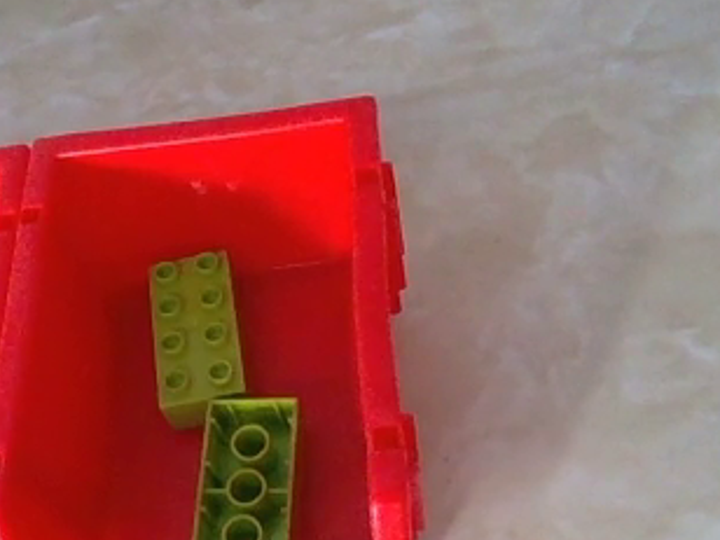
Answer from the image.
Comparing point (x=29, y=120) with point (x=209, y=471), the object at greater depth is point (x=29, y=120).
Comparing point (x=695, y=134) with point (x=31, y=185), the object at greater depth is point (x=695, y=134).
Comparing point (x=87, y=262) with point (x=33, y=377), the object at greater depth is point (x=87, y=262).
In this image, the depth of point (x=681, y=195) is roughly 37 cm.
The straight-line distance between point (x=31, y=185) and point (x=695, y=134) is 26 cm.
